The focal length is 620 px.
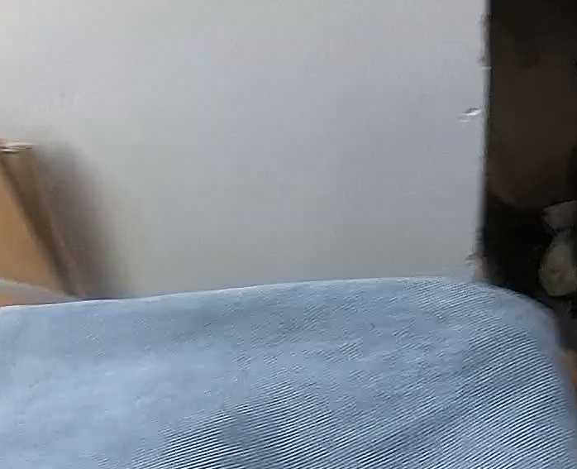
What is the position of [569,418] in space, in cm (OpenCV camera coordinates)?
(7.9, 4.9, 15.2)

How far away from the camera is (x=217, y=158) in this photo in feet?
0.844

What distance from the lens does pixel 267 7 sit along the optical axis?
22.0cm

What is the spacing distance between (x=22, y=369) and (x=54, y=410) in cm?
2.6

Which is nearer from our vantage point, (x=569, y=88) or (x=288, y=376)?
(x=288, y=376)

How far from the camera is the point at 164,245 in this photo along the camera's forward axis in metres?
0.285

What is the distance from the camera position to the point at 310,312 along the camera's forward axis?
0.600 ft

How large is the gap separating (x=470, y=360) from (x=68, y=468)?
4.57 inches

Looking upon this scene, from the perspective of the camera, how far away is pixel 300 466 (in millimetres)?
137

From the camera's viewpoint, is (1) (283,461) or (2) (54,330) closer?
(1) (283,461)

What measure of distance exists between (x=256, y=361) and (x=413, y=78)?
124mm

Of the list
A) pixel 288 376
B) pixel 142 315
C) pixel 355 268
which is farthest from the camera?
pixel 355 268

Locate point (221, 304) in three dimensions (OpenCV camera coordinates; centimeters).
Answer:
(-2.0, 2.1, 18.1)

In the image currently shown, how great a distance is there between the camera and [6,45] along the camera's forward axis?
241mm

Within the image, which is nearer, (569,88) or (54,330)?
(54,330)

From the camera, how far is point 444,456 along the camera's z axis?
0.140 metres

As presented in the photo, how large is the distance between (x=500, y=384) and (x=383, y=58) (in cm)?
12.7

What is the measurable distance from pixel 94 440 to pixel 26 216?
15.3 cm

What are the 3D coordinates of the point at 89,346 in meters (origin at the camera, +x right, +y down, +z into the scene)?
(-0.063, 0.033, 0.184)

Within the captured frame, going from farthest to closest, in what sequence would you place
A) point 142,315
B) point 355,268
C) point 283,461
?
point 355,268 → point 142,315 → point 283,461

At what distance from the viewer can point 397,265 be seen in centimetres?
27.0

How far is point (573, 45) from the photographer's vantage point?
0.445 metres

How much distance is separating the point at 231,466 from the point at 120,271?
178 mm
